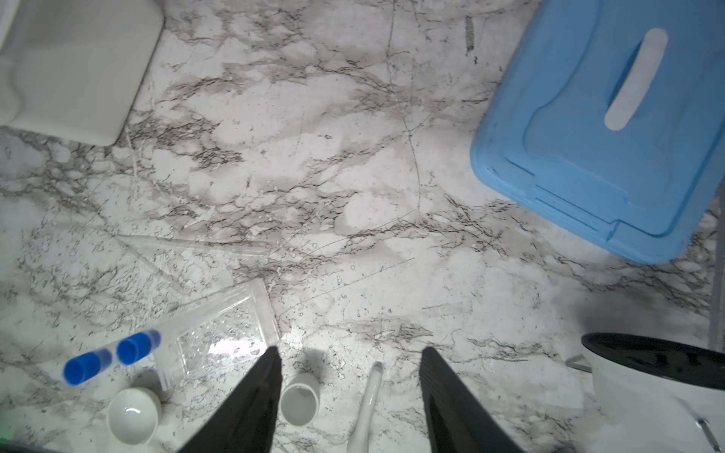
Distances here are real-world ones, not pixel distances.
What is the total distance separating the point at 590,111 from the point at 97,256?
2.048 ft

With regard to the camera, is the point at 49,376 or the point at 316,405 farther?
the point at 49,376

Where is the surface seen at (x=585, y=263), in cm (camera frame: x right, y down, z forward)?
(26.7, 4.9, 28.9)

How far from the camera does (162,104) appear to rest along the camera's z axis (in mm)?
336

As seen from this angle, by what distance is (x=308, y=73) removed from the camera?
0.32 metres

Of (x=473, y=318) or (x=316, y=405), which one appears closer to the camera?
(x=316, y=405)

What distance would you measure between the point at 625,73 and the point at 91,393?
73.9 cm

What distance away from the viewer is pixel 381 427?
0.30 meters

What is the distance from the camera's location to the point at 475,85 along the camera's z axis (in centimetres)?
30.4

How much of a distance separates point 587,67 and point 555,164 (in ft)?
0.35

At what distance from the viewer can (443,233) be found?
30.2cm

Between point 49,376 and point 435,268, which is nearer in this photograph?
point 435,268

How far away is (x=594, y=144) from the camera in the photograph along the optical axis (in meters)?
0.28

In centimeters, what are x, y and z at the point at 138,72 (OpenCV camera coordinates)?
(-27.4, -17.4, 32.5)

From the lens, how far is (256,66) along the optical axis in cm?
32.7

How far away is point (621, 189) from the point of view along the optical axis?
27.5 cm

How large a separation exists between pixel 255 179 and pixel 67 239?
10.65 inches
